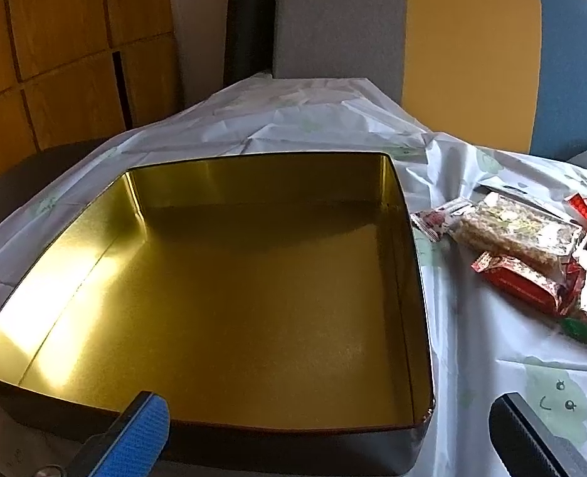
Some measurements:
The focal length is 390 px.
(1) Are the camera and the gold-lined tin at (230, 406) separated by more than 400 mm? Answer yes or no.
Solution: No.
(2) dist the surface at (220, 238) to the gold-lined tin at (230, 406)?
Solution: 173 mm.
(3) What's the distance between the surface at (44, 315) and the surface at (483, 382)?
Solution: 321 mm.
(4) Estimate the distance from the camera to the surface at (176, 76).
Solution: 1396 mm.
(5) What's the z-distance of the surface at (272, 190) from the camera?
Solution: 380 mm.
(6) Give the depth of the surface at (483, 382) relative to the camera.
Solution: 193 mm.
(7) distance camera the surface at (169, 84)
Solution: 1366 mm.
